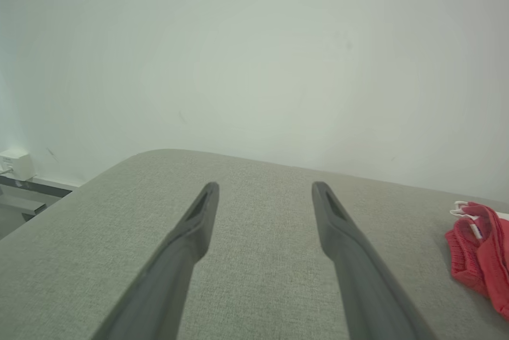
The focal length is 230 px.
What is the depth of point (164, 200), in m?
0.33
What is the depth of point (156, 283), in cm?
6.2
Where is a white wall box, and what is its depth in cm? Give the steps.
Position in the image: (15, 163)
Edge pixels: (12, 147), (19, 180)
Apparent size = sqrt((19 - 12)**2 + (180 - 147)**2) = 34 px
Real size ~ 11.6 cm
Depth = focal length * real size / apparent size = 230 * 11.6 / 34 = 78.5 cm
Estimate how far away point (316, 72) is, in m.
0.56
